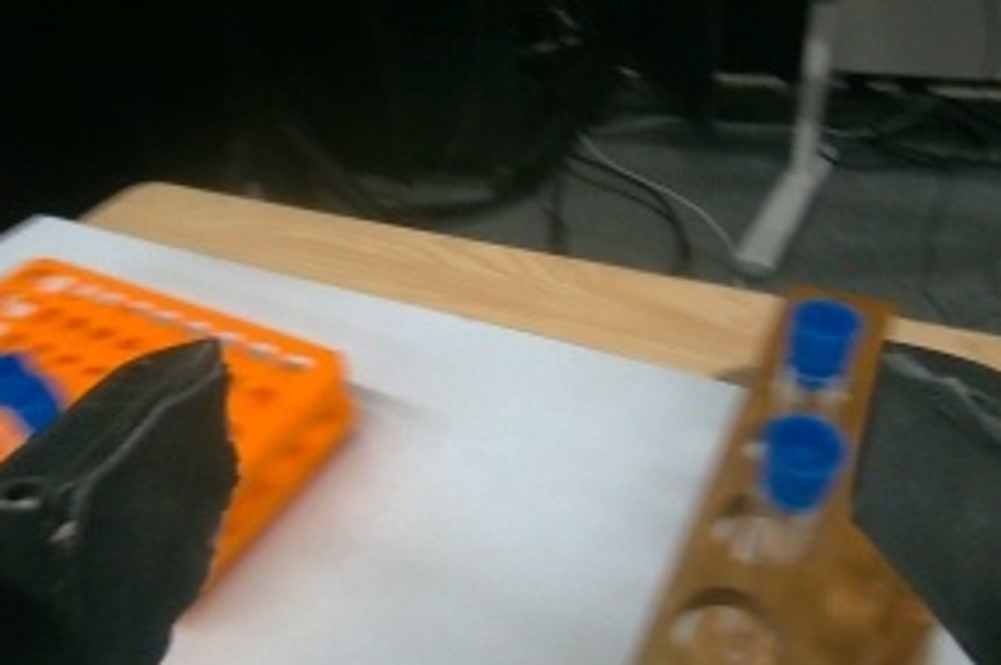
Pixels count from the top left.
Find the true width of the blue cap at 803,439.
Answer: 0.6 inches
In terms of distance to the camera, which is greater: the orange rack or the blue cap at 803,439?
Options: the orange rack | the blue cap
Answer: the orange rack
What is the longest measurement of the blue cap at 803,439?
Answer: 0.8 inches
